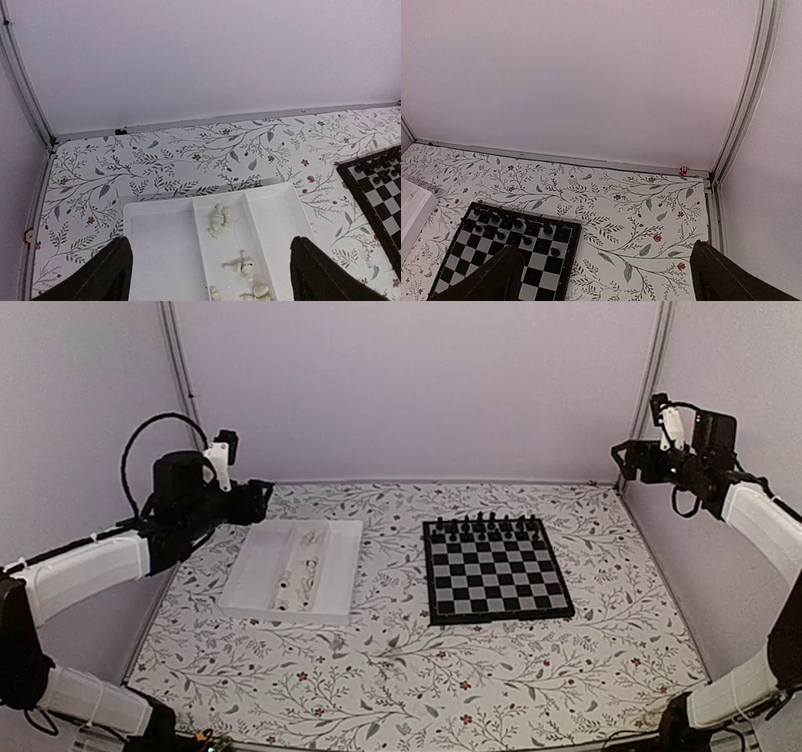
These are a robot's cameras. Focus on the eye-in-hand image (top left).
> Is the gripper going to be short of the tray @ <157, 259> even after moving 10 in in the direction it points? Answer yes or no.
no
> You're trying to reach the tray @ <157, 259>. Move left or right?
left
